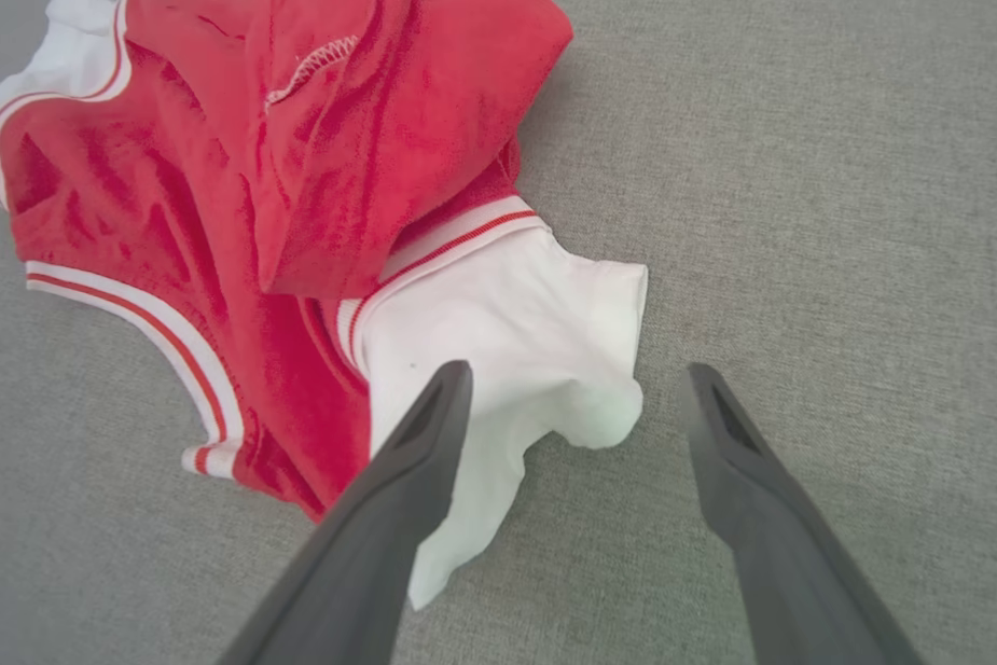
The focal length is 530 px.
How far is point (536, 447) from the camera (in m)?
0.175
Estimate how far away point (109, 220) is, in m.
0.223
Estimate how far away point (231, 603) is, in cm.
17.6
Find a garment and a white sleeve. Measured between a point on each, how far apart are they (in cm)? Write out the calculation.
Garment: pixel (254, 156), depth ≈ 17.2 cm
White sleeve: pixel (528, 309), depth ≈ 15.8 cm
Gap in the image plane ≈ 10.3 cm
Depth gap = 17.2 − 15.8 = 1.4 cm
Distance = √(gap in the image plane² + depth gap²) = √(10.3² + 1.4²) = 10.4 cm
